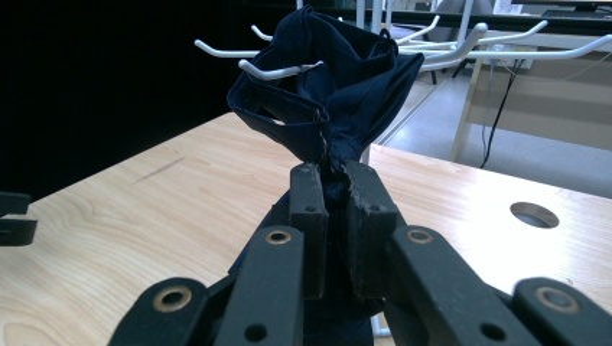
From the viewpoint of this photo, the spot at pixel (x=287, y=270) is 2.4 in away.
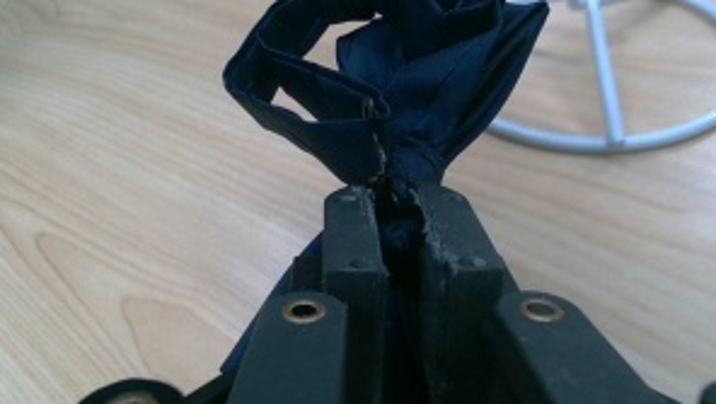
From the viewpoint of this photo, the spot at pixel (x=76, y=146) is 9.7 in away.
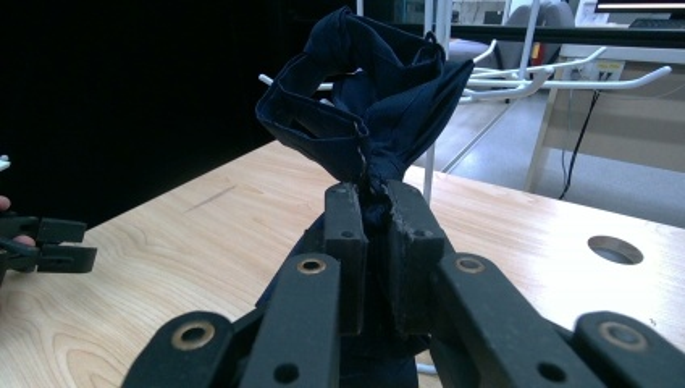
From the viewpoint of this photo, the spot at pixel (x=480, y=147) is 86.8 in away.
